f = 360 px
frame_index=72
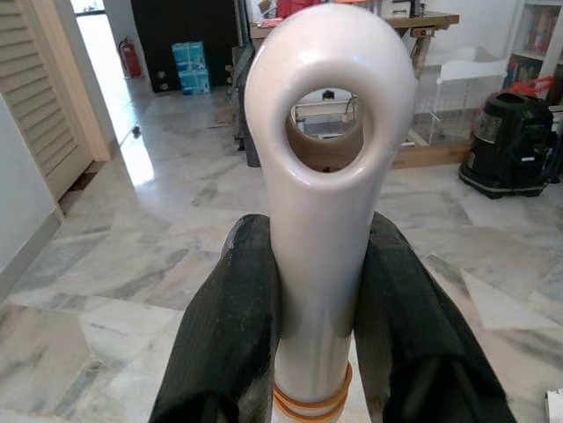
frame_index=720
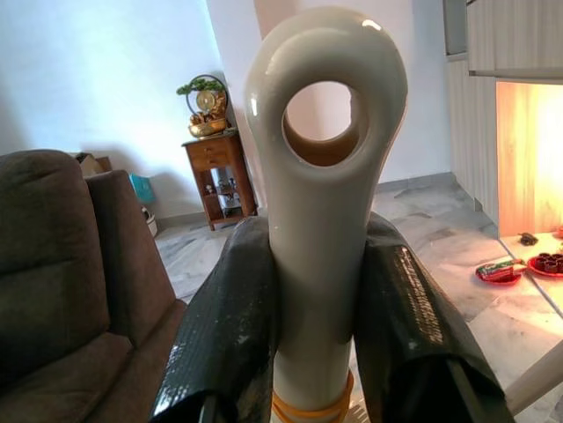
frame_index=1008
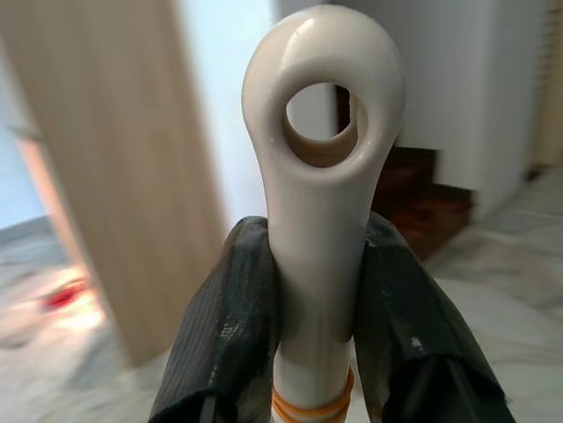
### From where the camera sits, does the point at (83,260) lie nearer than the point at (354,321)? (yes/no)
No

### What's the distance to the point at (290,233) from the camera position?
6.8 cm

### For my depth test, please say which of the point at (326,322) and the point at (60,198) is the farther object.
The point at (60,198)

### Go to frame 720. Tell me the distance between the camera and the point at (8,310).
74.0 cm

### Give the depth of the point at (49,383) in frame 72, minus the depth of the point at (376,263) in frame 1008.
86.8 cm

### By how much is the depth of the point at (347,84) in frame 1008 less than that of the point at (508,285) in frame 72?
105.7 cm

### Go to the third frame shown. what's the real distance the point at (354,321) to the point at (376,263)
1.9 cm

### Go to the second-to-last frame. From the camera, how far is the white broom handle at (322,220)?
6.5 cm

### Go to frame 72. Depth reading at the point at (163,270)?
128.4 cm

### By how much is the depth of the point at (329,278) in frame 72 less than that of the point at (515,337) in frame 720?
116.4 cm

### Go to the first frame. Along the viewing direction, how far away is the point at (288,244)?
6.9 cm

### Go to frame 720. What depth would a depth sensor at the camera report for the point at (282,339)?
8.2 cm

